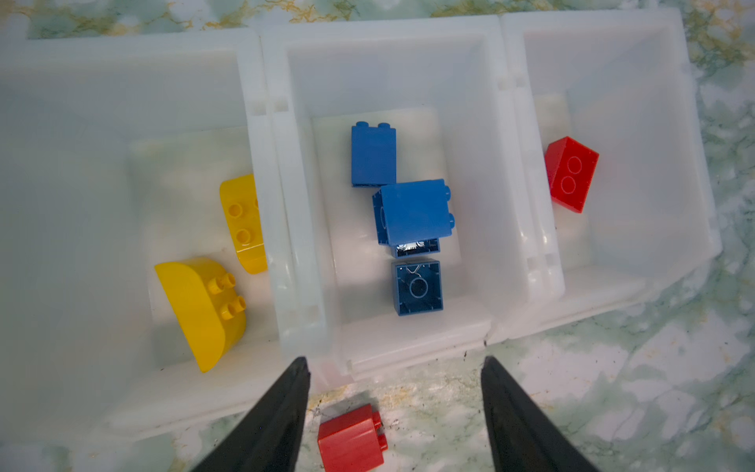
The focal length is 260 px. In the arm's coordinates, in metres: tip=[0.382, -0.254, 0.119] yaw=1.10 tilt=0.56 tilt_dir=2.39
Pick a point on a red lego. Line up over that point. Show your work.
Red lego: at (352, 445)
Spot straight below the gripper: (365, 304)
Error right in the picture ≈ -0.009 m
Error up in the picture ≈ -0.086 m
Picture right, in the arm's axes = (cos(yaw), sin(yaw)) = (cos(1.10), sin(1.10)) = (0.454, 0.891)
Picture up, in the arm's axes = (-sin(yaw), cos(yaw)) = (-0.891, 0.454)
Move = error right · picture right + error up · picture up = -0.009 · (0.454, 0.891) + (-0.086) · (-0.891, 0.454) = (0.073, -0.047) m
New position = tip + move = (0.382, -0.254) + (0.073, -0.047) = (0.455, -0.301) m
Distance to move = √(0.073² + (-0.047)²) = 0.087 m
Lined up already (within 0.02 m)? 0.087 ≥ 0.02, so no
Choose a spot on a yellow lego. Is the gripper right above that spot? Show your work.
Yellow lego: at (208, 305)
Spot straight below the gripper: (365, 304)
Error right in the picture ≈ -0.092 m
Error up in the picture ≈ 0.009 m
Picture right, in the arm's axes = (cos(yaw), sin(yaw)) = (cos(1.10), sin(1.10)) = (0.454, 0.891)
Picture up, in the arm's axes = (-sin(yaw), cos(yaw)) = (-0.891, 0.454)
Move = error right · picture right + error up · picture up = -0.092 · (0.454, 0.891) + 0.009 · (-0.891, 0.454) = (-0.050, -0.078) m
New position = tip + move = (0.382, -0.254) + (-0.050, -0.078) = (0.332, -0.332) m
Distance to move = √((-0.050)² + (-0.078)²) = 0.093 m
Lined up (within 0.02 m)? 0.093 ≥ 0.02, so no
